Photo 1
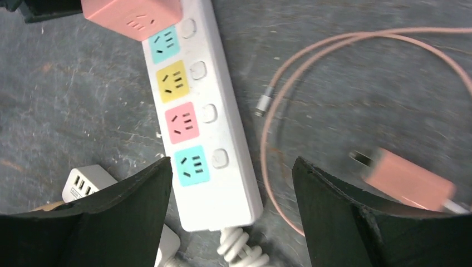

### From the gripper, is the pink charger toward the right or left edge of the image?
right

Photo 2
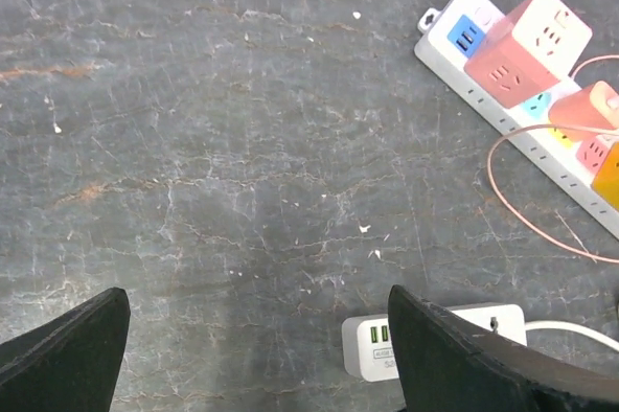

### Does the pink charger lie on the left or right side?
right

